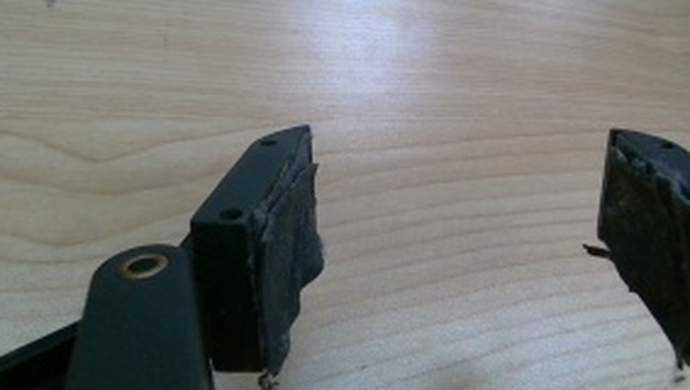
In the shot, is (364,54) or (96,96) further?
(364,54)

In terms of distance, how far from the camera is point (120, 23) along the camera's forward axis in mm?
175

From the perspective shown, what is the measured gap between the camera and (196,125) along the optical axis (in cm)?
15.4

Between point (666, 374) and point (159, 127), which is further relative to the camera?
point (159, 127)

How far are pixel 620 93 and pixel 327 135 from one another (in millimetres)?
125

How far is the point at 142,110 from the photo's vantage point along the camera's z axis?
0.506ft

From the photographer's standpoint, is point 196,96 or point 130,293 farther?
point 196,96

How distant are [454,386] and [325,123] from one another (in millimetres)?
84

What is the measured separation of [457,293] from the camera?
0.437 feet

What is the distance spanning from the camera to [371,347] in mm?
122

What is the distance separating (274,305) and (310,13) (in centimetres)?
14.4

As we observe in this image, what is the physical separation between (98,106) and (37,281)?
53 mm

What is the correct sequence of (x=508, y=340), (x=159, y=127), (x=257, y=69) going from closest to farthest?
(x=508, y=340) → (x=159, y=127) → (x=257, y=69)

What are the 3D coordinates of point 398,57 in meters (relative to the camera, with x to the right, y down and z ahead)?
(0.020, -0.050, 0.189)

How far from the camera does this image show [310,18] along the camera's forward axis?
0.19 m

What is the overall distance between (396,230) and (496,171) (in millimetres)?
42

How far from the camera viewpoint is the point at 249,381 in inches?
4.32

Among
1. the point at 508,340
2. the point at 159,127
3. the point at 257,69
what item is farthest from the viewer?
the point at 257,69

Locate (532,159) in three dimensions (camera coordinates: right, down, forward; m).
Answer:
(0.062, -0.012, 0.168)

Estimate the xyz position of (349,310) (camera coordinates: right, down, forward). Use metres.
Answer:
(0.002, 0.027, 0.126)

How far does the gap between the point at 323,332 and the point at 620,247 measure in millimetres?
66

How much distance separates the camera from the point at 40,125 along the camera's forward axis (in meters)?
0.15

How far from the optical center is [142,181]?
139 millimetres
